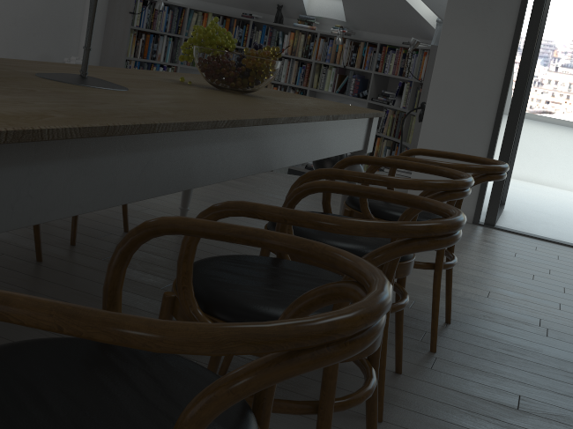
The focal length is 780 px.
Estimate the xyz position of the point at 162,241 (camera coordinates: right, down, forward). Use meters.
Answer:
(-0.59, 0.13, 3.78)

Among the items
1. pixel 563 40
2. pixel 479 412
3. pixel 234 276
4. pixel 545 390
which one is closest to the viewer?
pixel 234 276

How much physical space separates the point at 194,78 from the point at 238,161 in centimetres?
143

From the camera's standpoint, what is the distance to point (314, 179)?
2.19m

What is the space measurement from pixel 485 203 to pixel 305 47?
442 cm

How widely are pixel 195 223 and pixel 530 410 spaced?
173cm

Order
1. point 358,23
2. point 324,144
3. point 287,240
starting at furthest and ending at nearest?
1. point 358,23
2. point 324,144
3. point 287,240

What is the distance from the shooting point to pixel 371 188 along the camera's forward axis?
6.26 ft

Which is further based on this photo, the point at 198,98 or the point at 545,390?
the point at 545,390

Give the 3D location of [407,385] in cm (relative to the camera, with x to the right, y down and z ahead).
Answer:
(40, 56, 260)

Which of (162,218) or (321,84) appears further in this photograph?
(321,84)

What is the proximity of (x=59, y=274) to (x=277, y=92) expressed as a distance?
4.32 ft

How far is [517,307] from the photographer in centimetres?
377

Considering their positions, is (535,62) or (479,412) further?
(535,62)

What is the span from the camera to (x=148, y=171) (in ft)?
5.74

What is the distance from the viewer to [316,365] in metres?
0.83

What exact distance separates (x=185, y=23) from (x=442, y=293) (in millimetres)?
7249

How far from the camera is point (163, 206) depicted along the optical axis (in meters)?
4.52

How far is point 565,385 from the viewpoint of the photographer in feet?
9.39

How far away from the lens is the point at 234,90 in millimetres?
3021

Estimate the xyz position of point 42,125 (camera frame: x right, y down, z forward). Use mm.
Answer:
(-407, -149, 1305)

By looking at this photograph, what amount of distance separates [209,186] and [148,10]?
5014mm

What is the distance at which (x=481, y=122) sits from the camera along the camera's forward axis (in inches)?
225
